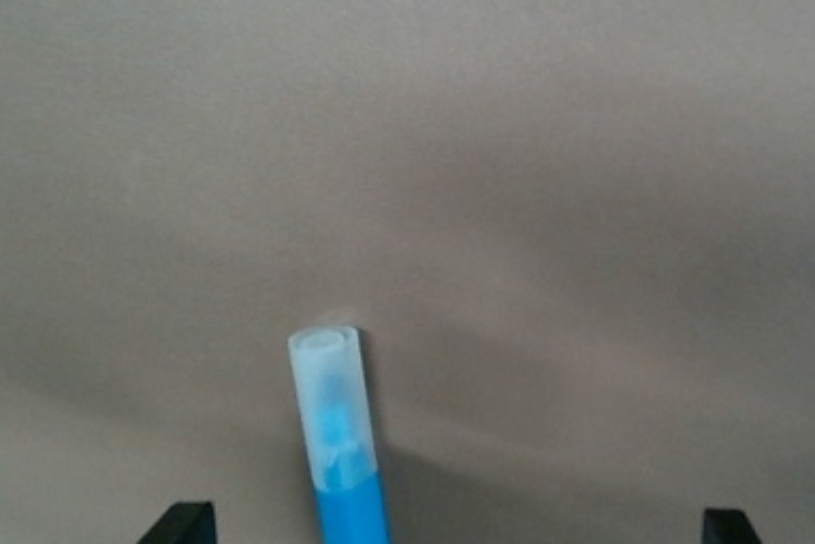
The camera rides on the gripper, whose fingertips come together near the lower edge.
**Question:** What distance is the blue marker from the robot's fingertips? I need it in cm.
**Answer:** The fingertips are 4.5 centimeters from the blue marker.

